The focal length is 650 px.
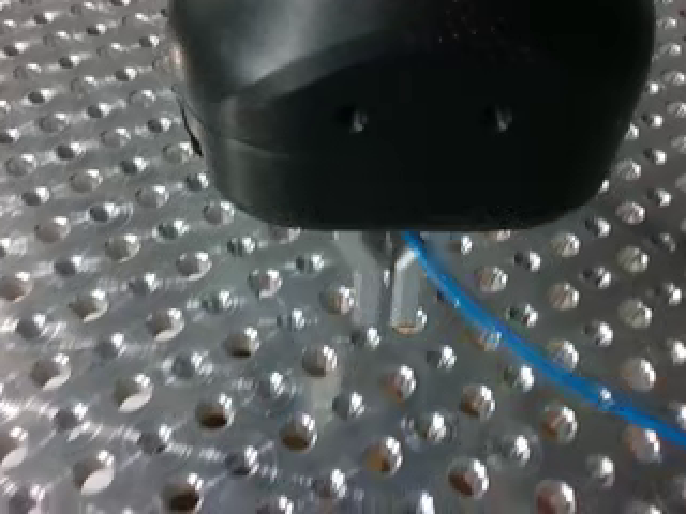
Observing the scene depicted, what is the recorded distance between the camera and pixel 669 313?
0.183m

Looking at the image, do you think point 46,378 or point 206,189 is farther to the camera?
point 206,189

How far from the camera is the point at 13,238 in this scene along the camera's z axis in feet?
0.584

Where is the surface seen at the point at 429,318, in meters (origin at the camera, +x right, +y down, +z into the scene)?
(0.023, 0.016, 0.175)

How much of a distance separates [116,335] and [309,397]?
0.168 ft

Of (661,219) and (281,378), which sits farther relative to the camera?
(661,219)

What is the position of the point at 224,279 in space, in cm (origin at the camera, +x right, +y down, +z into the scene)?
(-3.2, 0.6, 17.6)

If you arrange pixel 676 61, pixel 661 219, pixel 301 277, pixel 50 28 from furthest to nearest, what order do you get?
pixel 676 61, pixel 50 28, pixel 661 219, pixel 301 277

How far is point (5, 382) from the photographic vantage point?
0.153 metres

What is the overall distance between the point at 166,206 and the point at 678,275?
151 mm

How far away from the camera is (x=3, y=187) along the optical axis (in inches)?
7.42

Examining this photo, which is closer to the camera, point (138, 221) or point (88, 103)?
point (138, 221)

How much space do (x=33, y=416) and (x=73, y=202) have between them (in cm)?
6.6

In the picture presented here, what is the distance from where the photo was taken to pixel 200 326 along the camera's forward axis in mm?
167

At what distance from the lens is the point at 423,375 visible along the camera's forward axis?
0.164 m

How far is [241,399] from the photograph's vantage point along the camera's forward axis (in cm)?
15.6

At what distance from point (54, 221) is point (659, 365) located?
169mm

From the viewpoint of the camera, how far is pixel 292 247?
7.30 inches

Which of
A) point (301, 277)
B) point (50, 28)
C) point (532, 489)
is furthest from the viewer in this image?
point (50, 28)

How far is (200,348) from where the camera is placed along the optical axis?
0.163m

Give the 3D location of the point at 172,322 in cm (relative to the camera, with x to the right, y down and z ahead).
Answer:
(-4.4, 1.7, 16.7)

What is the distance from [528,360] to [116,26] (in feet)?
0.605

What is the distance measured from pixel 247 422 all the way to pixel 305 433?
1.4 cm
